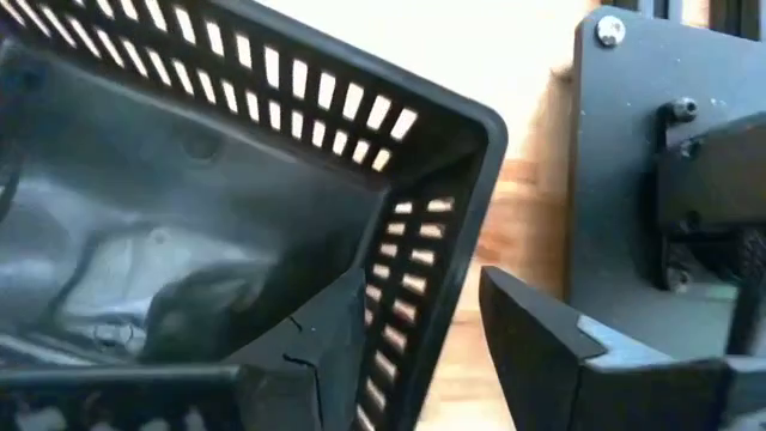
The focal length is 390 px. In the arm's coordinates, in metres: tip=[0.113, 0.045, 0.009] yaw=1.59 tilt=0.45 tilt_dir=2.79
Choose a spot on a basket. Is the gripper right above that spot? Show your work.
Basket: pixel (374, 155)
Going straight down, the gripper lands at: (427, 281)
Gap right in the image: about -0.012 m
Gap up in the image: about 0.038 m
Image right, in the arm's axes = (cos(yaw), sin(yaw)) = (cos(1.59), sin(1.59)) = (-0.019, 1.000)
Image up, in the arm's axes = (-sin(yaw), cos(yaw)) = (-1.000, -0.019)
Move = gap right * image right + gap up * image up = -0.012 * (-0.019, 1.000) + 0.038 * (-1.000, -0.019) = (-0.038, -0.013) m
Target = tip + move = (0.113, 0.045) + (-0.038, -0.013) = (0.075, 0.032) m
Distance to move = sqrt((-0.038)^2 + (-0.013)^2) = 0.040 m
Lined up (within 0.02 m)? 0.040 >= 0.02, so no
